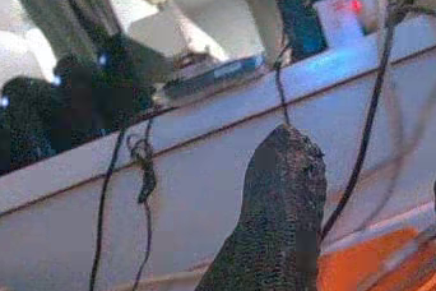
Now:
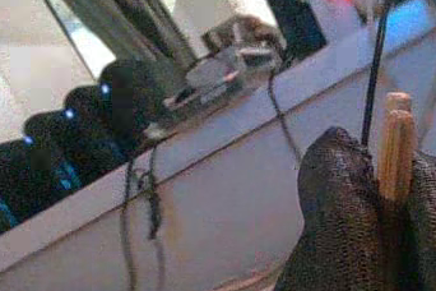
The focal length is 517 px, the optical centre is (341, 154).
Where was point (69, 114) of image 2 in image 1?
[56, 81]
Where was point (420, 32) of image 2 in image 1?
[422, 47]
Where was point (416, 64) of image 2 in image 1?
[416, 75]
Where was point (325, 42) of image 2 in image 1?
[327, 48]
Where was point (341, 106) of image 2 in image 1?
[343, 103]
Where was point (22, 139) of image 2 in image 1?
out of view
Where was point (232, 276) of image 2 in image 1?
[208, 261]
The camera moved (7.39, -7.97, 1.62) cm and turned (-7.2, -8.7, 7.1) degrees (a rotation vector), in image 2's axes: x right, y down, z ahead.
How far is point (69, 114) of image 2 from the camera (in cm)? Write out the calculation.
Same point in image 1: (56, 81)
Lens distortion: small
Without the rotation = (56, 81) rotated by (7.2, 8.7, -7.1) degrees = (136, 51)
Parallax in x = 136 - 69 = 67 px
Pixels from centre = 136 - 341 = -205 px
Depth = (focal length × move right - pixels from centre × move ahead) / parallax = (517 × 7.39 - (-205) × 1.62) / 67 = (3820.63 - (-332.1)) / 67 = 4152.73 / 67 = 62.0 cm
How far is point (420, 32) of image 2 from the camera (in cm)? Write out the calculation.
Same point in image 1: (422, 47)
Lens distortion: small
Without the rotation = (422, 47) rotated by (7.2, 8.7, -7.1) degrees = (490, -43)
Parallax in y = -43 - 32 = -75 px
Pixels from centre = -43 - 154 = -197 px
Depth = (focal length × move down - pixels from centre × move ahead) / parallax = (517 × (-7.97) - (-197) × 1.62) / (-75) = (-4120.49 - (-319.14)) / (-75) = -3801.35 / (-75) = 50.7 cm
